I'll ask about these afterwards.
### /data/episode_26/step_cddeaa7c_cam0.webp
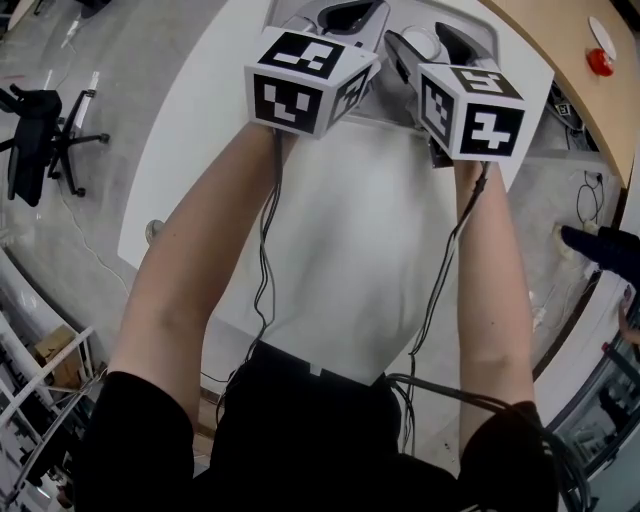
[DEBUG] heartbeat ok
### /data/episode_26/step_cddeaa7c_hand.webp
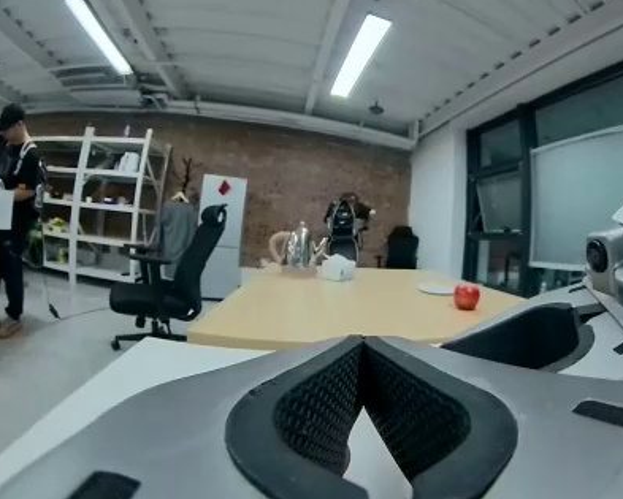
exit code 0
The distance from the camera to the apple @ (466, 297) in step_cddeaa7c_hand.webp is 0.61 metres.
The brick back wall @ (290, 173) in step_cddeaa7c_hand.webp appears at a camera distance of 3.49 metres.
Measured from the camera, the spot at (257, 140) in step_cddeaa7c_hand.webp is 3.37 metres away.
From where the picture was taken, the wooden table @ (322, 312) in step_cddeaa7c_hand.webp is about 0.59 metres away.
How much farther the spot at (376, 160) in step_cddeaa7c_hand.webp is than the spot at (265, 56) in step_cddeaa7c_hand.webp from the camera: 1.39 metres.
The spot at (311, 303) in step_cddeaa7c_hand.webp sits 0.67 metres from the camera.
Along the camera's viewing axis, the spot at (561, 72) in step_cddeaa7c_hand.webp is 1.05 metres out.
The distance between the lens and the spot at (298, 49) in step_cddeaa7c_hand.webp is 2.06 metres.
